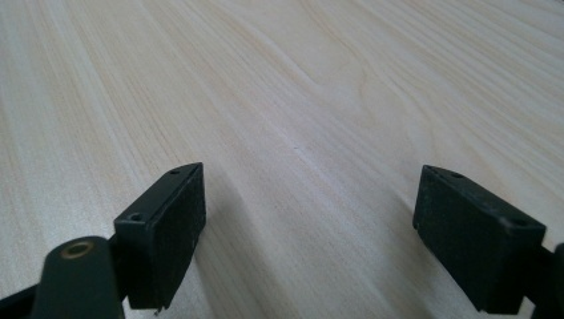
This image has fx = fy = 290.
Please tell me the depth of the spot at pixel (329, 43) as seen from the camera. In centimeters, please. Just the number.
15.1

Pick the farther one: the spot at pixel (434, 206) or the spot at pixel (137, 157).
spot at pixel (137, 157)

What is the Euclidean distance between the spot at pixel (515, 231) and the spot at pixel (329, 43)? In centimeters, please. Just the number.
12.3

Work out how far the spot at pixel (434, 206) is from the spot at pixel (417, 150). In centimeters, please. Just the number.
4.5

